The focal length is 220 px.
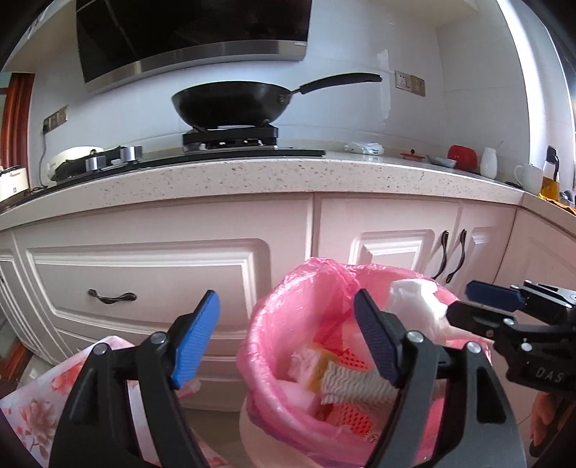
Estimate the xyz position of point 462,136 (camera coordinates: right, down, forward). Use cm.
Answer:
(85.0, -48.7, 74.2)

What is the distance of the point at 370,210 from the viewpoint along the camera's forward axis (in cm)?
29.0

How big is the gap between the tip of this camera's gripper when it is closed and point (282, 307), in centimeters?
9.8

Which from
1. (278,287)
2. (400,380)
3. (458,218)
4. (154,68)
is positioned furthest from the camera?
(154,68)

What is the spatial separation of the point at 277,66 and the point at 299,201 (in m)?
0.70

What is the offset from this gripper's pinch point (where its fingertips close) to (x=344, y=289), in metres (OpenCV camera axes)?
(0.069, 0.028, 0.124)

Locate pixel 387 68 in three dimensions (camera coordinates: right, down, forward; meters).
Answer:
(0.434, -0.729, 0.679)

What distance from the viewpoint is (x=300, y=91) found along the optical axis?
398mm

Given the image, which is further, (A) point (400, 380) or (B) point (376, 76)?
(B) point (376, 76)

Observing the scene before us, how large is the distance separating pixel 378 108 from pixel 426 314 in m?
0.89

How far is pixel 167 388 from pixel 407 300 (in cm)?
19.4

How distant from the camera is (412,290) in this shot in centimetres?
17.9

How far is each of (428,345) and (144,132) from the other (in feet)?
3.18

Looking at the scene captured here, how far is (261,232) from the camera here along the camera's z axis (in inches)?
11.18

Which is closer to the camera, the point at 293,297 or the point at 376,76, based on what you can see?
the point at 293,297

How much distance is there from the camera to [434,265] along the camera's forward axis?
35.5 cm

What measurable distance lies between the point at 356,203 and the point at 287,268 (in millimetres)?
130

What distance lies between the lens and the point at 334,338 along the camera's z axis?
29.3 cm

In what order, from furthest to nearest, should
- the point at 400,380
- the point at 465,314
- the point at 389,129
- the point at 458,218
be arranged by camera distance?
the point at 389,129
the point at 458,218
the point at 465,314
the point at 400,380

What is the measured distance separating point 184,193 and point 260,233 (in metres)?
0.11

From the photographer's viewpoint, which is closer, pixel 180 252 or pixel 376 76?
pixel 180 252

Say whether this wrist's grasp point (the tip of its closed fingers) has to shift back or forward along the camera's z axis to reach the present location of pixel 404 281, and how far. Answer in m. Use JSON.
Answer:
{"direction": "forward", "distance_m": 0.065}

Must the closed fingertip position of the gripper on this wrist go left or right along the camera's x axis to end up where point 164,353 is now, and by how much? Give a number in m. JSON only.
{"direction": "left", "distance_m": 0.053}

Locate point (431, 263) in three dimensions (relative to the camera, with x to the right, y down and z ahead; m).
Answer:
(0.274, 0.050, 0.353)

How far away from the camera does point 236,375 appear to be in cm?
40.2

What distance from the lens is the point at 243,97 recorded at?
15.03 inches

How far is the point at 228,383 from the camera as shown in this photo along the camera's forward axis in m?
0.41
